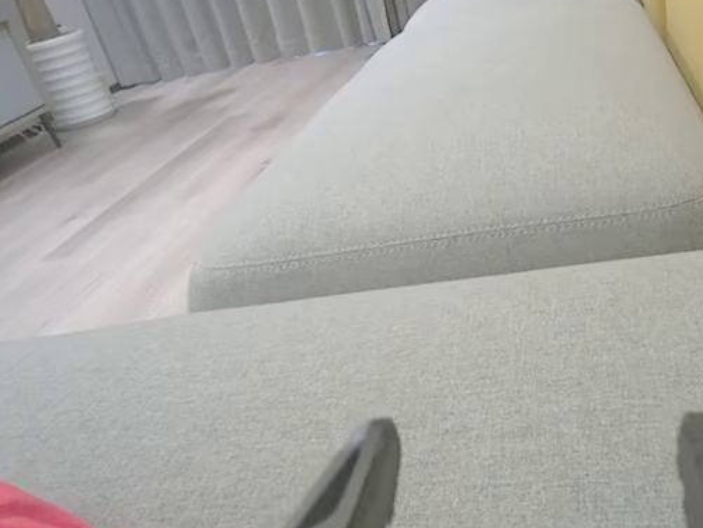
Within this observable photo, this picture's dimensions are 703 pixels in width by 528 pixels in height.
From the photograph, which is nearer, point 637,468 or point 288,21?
point 637,468

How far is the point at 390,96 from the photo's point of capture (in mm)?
1015

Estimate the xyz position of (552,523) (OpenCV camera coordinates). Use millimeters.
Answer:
(73, 97, 242)

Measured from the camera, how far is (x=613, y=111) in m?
0.75

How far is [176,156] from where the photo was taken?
8.712 feet

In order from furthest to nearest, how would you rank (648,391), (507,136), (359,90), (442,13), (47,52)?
(47,52)
(442,13)
(359,90)
(507,136)
(648,391)

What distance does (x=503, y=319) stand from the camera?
0.39 metres

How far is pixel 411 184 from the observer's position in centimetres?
70.5

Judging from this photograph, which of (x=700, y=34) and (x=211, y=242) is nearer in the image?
(x=211, y=242)

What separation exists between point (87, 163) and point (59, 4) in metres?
1.46

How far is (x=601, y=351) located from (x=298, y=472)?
157 mm

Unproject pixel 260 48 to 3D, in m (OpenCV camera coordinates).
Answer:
(-0.437, -1.102, 4.056)

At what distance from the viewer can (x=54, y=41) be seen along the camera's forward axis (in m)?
3.42

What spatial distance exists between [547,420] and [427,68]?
0.91 meters

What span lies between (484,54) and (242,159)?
140.4 cm

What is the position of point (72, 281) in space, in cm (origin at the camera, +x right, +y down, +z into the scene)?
(-62.9, 5.2, 181.5)

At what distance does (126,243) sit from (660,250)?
62.97 inches

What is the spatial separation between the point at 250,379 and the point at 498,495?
189mm

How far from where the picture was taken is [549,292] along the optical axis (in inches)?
16.16

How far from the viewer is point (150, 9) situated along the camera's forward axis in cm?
412.1

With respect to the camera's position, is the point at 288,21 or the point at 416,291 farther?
the point at 288,21

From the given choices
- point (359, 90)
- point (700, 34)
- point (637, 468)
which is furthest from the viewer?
point (359, 90)

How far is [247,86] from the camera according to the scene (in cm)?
353.8
